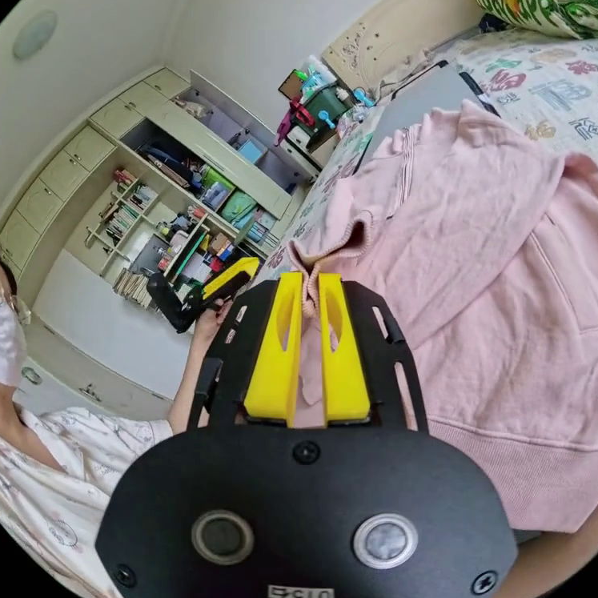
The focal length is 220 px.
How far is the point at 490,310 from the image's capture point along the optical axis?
21.2cm

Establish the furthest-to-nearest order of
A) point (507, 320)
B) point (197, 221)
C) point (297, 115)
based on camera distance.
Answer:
point (197, 221), point (297, 115), point (507, 320)

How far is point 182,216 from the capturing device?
9.993 ft

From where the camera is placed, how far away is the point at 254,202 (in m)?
3.227

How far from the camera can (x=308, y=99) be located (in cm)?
194.0

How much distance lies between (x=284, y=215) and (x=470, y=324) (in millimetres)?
3569

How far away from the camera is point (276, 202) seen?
336.3cm

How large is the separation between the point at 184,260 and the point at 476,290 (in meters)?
3.437

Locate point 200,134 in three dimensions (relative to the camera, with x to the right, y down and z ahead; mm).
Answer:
(-1520, -2431, 2626)

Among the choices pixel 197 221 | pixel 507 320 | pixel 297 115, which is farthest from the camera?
pixel 197 221

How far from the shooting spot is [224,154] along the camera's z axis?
286.2cm

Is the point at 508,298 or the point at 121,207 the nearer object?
the point at 508,298

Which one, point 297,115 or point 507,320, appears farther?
point 297,115

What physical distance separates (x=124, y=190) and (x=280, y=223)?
8.767 ft

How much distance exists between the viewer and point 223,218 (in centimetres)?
312.0

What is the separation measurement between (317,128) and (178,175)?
203.5 centimetres

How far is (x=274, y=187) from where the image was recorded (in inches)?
131.59

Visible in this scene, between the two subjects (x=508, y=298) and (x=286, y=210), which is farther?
(x=286, y=210)

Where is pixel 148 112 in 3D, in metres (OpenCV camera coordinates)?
(-2.262, -2.646, 2.127)

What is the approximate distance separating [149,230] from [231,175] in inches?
63.46

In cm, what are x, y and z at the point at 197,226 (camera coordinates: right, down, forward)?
(-144.8, -99.3, 288.8)

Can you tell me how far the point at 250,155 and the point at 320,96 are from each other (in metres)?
1.661

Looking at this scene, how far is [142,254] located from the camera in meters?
2.994
